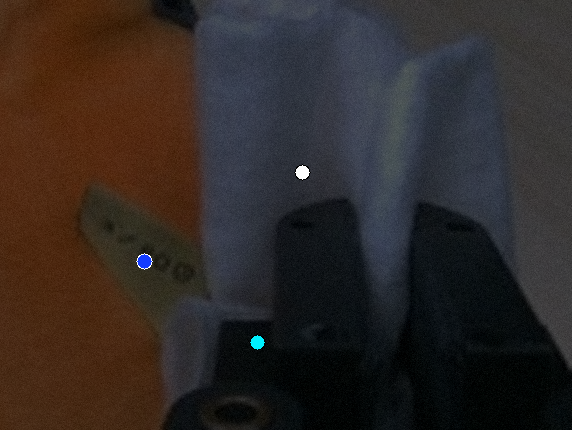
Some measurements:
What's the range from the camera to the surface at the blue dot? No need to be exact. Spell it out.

twelve centimetres

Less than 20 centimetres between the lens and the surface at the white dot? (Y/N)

Y

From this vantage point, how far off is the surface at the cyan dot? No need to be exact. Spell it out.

nine centimetres

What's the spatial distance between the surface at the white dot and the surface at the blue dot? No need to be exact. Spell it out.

three centimetres

